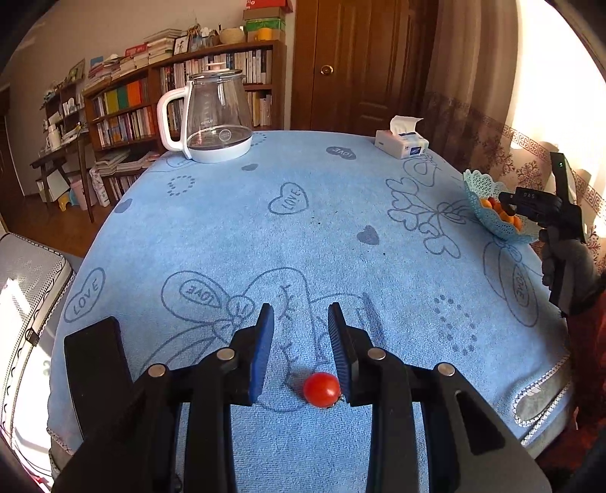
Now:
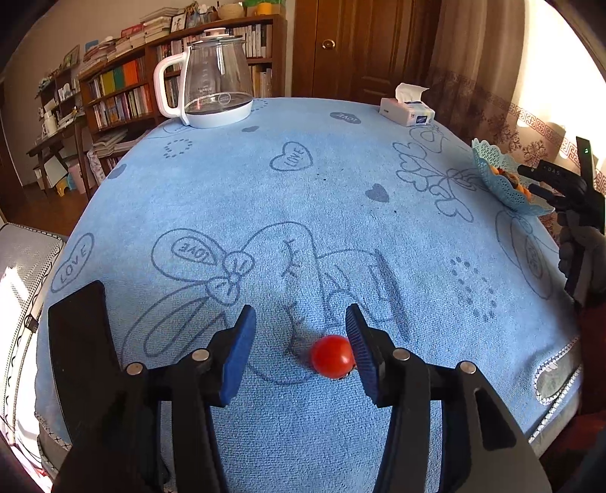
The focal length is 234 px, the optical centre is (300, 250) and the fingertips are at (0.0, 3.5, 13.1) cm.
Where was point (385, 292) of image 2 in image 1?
[370, 333]
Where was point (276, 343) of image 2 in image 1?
[274, 378]
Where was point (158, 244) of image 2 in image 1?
[167, 285]
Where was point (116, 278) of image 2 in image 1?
[129, 315]
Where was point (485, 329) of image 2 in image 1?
[464, 362]
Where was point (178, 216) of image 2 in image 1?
[184, 258]
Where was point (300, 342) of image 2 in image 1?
[294, 377]
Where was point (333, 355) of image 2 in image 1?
[322, 388]
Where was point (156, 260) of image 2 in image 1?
[166, 300]
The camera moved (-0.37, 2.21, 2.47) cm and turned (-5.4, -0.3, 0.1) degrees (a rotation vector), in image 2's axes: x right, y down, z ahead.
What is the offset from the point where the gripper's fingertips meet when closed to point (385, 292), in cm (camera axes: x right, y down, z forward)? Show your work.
Same point in image 1: (370, 333)
Lens distortion: too large to triangulate
Depth ≈ 17.3 cm
Right of the camera ≈ 6.6 cm
Down from the camera ≈ 3.3 cm
From the fingertips = (right, down, depth) - fingertips = (6.6, 3.3, 17.3) - (0.0, 3.5, 13.1) = (6.6, -0.2, 4.2) cm
Is that point where the fingertips would close? no
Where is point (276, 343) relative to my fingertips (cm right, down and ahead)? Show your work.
Same point in image 1: (274, 378)
Lens distortion: too large to triangulate
Depth ≈ 14.3 cm
Right of the camera ≈ -1.6 cm
Down from the camera ≈ 6.1 cm
From the fingertips = (right, down, depth) - fingertips = (-1.6, 6.1, 14.3) - (0.0, 3.5, 13.1) = (-1.6, 2.6, 1.2) cm
Is that point where the fingertips would close? no
